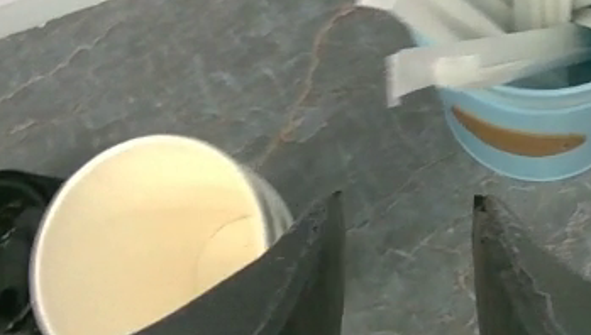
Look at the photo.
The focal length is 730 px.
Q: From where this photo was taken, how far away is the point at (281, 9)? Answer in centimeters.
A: It's 43.9 cm away.
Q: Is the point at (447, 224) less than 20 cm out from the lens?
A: no
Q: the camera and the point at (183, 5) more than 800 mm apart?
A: no
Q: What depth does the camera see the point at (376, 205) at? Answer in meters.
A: 0.398 m, roughly.
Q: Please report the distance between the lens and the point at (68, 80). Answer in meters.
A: Roughly 0.473 m from the viewpoint.
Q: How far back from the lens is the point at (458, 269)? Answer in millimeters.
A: 377 mm.
